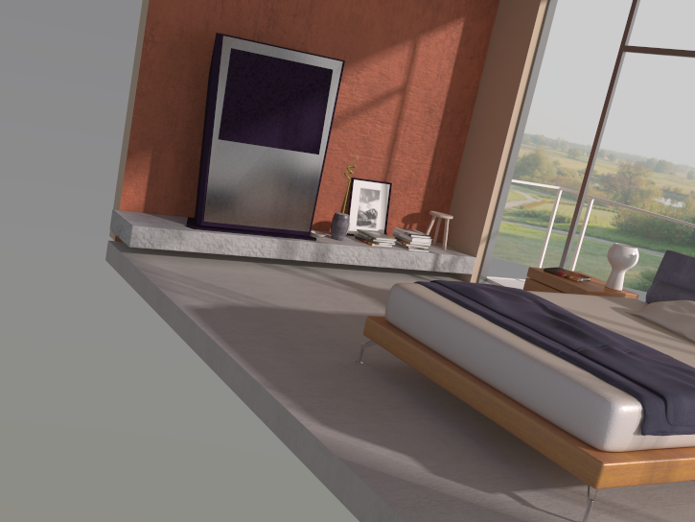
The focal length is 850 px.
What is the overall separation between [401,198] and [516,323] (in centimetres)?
404

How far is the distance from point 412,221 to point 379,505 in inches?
212

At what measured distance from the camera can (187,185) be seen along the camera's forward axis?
743 centimetres

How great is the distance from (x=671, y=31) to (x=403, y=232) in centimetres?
1849

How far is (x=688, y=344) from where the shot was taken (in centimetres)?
518

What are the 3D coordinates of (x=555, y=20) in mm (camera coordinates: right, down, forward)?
(5724, -6620, 24151)

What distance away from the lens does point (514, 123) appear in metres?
8.34

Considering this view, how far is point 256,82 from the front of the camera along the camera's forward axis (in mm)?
7054

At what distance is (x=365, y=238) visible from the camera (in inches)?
319

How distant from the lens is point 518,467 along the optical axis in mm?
4252

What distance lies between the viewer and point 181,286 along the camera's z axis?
6248 mm

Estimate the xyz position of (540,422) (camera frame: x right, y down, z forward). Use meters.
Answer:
(0.91, 0.76, 4.05)

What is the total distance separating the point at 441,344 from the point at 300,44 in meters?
3.85

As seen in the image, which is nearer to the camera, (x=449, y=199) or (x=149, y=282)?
(x=149, y=282)

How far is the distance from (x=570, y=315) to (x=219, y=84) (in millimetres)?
3415

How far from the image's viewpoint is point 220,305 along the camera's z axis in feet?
19.6

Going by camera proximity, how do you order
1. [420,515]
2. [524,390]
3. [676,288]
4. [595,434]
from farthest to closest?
[676,288], [524,390], [595,434], [420,515]

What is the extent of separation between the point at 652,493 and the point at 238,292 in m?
3.30

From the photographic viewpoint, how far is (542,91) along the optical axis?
24.5 metres

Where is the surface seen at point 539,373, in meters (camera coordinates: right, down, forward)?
(0.92, 0.54, 4.12)

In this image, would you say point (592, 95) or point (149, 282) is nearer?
point (149, 282)

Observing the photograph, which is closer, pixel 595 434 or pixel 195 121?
pixel 595 434

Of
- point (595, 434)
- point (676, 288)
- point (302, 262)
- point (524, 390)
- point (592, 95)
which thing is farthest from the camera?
point (592, 95)
